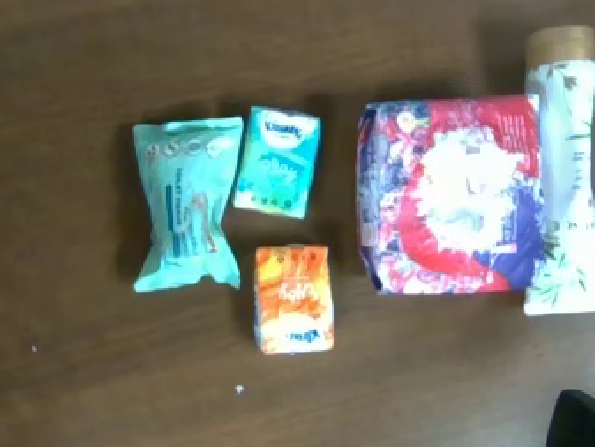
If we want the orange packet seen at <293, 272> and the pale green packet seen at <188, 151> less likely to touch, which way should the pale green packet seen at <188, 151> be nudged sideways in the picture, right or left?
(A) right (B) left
B

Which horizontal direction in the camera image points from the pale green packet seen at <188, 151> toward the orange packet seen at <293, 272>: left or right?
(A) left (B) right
B

